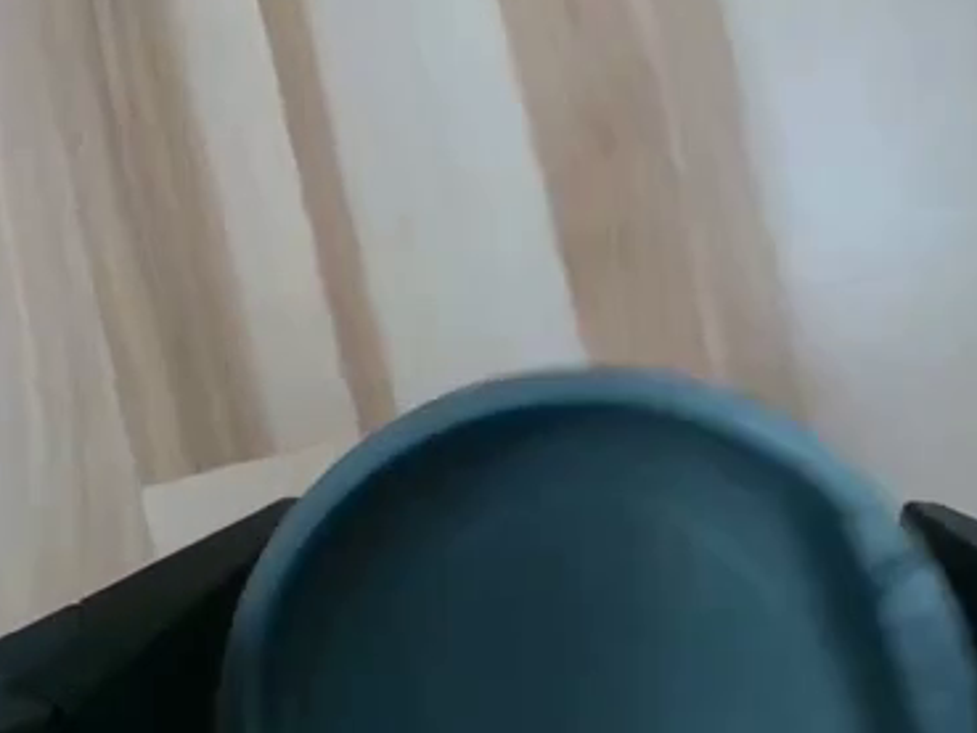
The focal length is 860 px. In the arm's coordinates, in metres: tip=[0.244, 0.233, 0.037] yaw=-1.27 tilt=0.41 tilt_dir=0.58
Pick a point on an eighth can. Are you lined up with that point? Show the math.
Eighth can: pixel (602, 628)
Where the gripper would land: (625, 543)
Error right in the image ≈ -0.002 m
Error up in the image ≈ -0.006 m
Image right, in the arm's axes = (cos(yaw), sin(yaw)) = (cos(-1.27), sin(-1.27)) = (0.296, -0.955)
Image up, in the arm's axes = (-sin(yaw), cos(yaw)) = (0.955, 0.296)
Move = error right * image right + error up * image up = -0.002 * (0.296, -0.955) + (-0.006) * (0.955, 0.296) = (-0.006, 0.000) m
New position = tip + move = (0.244, 0.233) + (-0.006, 0.000) = (0.238, 0.233) m
Distance to move = sqrt((-0.006)^2 + 0.000^2) = 0.006 m
Lined up (within 0.02 m)? 0.006 < 0.02, so yes
